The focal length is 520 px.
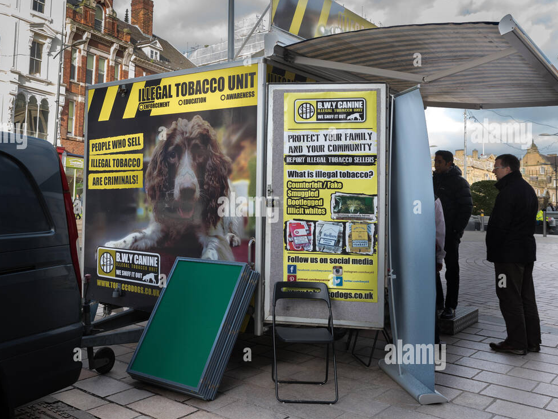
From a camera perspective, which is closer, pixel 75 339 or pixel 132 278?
pixel 75 339

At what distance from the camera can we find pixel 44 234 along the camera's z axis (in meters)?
3.14

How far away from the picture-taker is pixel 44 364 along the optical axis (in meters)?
3.04

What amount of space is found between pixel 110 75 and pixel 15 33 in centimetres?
785

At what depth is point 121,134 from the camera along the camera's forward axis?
600cm

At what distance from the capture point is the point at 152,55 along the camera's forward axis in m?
42.0

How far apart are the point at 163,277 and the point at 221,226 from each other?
0.93 m

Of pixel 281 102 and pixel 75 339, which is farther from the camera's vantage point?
pixel 281 102

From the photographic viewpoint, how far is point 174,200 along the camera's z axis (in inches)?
216

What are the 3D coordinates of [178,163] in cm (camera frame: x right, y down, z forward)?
(-105, -48, 548)

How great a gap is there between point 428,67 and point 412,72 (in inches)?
15.1

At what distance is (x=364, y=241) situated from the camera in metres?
4.80

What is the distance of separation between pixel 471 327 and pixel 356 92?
145 inches

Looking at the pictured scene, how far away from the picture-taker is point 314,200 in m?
4.88

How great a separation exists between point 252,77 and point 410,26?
1449 millimetres

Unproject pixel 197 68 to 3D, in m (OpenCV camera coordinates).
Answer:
(-0.85, -1.46, 5.47)

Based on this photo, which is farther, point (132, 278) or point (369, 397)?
point (132, 278)

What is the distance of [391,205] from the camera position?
467 centimetres

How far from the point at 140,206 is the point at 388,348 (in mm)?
3028

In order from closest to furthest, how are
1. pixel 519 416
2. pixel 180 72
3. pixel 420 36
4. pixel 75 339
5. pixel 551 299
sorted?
pixel 75 339 → pixel 519 416 → pixel 420 36 → pixel 180 72 → pixel 551 299

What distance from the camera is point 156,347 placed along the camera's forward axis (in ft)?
14.3

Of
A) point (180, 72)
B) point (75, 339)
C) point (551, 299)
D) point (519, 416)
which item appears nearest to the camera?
point (75, 339)

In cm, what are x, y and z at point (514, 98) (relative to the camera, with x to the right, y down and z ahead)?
(295, -138, 685)
